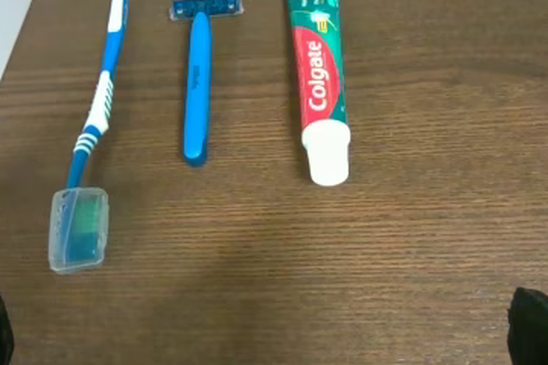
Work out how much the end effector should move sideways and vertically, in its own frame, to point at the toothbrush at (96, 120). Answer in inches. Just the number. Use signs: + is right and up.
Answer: -3.0, -0.9
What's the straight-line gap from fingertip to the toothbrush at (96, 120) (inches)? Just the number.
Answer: 7.0
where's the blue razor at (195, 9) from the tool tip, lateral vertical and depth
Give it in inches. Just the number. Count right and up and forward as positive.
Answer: -1.3, 0.7, 9.2
